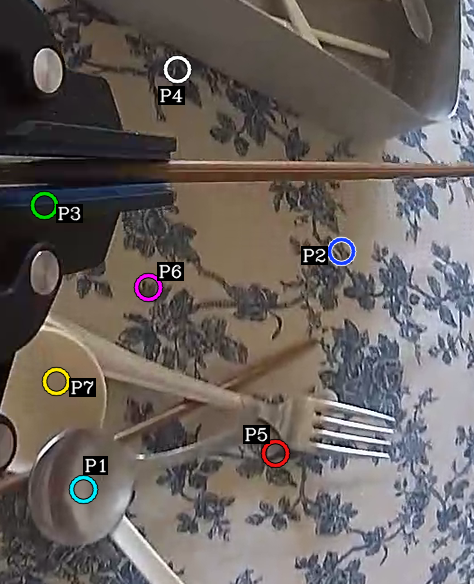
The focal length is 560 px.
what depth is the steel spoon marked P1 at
Around 0.180 m.
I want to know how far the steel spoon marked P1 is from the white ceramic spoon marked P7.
Around 0.039 m.
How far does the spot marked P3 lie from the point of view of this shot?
Around 0.083 m.
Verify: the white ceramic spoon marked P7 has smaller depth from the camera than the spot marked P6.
Yes.
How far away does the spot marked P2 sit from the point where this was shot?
Around 0.284 m.
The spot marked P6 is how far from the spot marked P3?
Around 0.146 m.
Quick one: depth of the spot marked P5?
Around 0.259 m.
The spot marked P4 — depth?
Around 0.236 m.
